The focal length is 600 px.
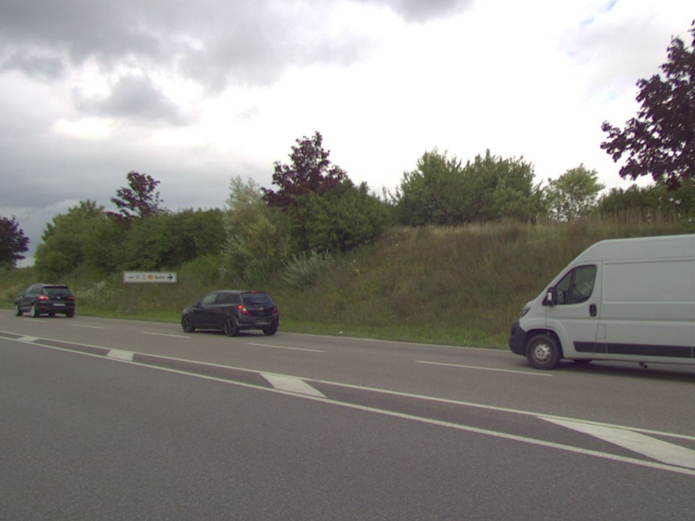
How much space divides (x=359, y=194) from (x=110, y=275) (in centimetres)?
2486

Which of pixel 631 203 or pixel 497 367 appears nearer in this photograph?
pixel 497 367

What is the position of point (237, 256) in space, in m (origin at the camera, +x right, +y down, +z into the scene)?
(-5.82, -0.18, 32.68)

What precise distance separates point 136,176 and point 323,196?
21.8 meters

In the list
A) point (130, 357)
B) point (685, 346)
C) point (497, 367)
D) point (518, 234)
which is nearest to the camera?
point (685, 346)

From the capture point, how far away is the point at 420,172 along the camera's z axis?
41414 mm

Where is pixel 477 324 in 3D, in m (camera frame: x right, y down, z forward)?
(4.46, 2.15, 19.99)

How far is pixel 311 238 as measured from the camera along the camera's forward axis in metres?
31.3

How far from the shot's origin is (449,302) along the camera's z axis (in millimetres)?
21689

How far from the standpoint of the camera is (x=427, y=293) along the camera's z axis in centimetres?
2308

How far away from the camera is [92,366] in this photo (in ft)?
37.2

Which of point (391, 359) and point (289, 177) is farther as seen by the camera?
point (289, 177)

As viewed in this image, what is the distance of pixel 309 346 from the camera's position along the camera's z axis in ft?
53.6

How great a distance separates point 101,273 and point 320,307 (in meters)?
30.1

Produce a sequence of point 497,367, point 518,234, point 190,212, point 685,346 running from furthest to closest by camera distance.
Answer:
point 190,212 > point 518,234 > point 497,367 > point 685,346

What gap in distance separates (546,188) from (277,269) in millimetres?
14728

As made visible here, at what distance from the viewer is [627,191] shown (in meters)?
26.9

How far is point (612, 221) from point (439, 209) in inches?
420

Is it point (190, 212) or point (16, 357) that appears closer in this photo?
point (16, 357)

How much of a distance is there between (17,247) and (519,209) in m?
68.9

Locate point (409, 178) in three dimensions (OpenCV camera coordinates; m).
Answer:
(3.79, -4.87, 36.03)

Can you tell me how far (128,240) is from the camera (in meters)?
45.9

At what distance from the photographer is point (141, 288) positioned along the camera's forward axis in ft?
134
